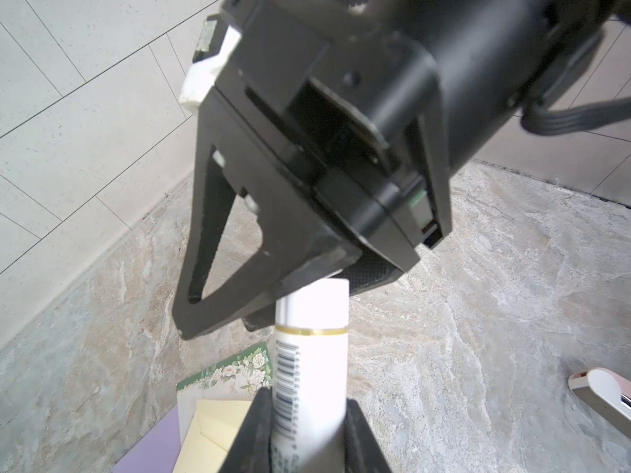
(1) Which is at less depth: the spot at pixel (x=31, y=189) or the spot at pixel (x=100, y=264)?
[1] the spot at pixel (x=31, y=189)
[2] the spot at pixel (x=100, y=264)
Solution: [1] the spot at pixel (x=31, y=189)
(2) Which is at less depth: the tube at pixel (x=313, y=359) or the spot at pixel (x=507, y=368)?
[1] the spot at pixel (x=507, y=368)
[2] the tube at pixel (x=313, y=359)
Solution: [2] the tube at pixel (x=313, y=359)
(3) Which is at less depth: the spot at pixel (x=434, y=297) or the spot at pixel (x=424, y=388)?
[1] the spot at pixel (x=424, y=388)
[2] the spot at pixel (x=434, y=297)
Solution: [1] the spot at pixel (x=424, y=388)
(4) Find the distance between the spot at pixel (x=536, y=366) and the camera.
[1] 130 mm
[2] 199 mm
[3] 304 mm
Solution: [3] 304 mm
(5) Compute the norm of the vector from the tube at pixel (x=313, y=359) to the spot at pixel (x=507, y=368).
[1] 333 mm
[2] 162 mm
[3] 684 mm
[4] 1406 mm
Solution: [1] 333 mm
